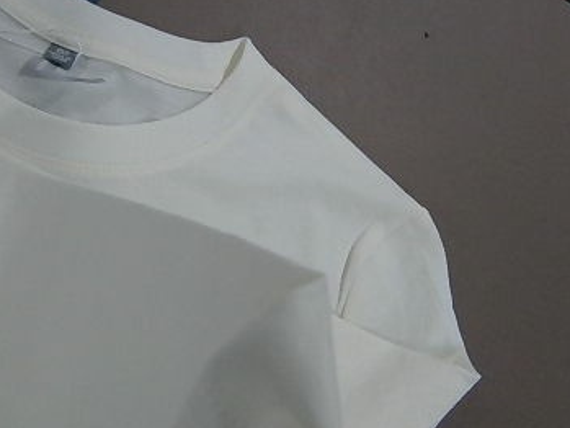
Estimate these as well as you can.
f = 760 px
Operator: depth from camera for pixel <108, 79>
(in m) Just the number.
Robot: 0.37
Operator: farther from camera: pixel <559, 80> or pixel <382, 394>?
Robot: pixel <559, 80>
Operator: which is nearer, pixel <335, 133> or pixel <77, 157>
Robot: pixel <77, 157>
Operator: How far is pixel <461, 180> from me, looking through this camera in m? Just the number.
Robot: 0.45
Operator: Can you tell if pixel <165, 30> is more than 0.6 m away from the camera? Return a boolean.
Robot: False
